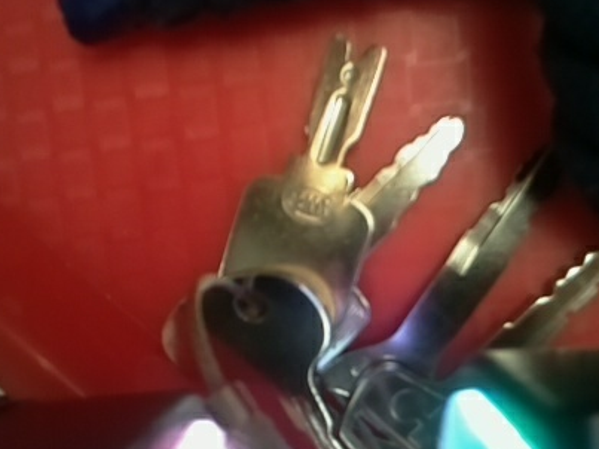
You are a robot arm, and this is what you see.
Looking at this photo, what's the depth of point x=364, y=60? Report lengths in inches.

3.3

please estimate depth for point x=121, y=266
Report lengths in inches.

3.7

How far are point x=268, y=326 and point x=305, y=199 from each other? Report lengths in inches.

0.9

